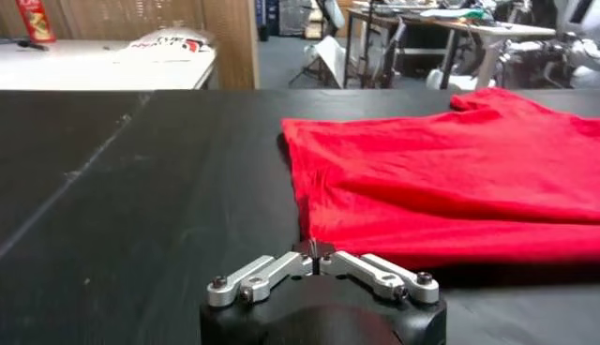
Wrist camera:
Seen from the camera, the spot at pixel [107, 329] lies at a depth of 7.5in.
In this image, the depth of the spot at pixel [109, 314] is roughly 7.8in.
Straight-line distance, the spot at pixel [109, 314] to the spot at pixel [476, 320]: 9.6in.
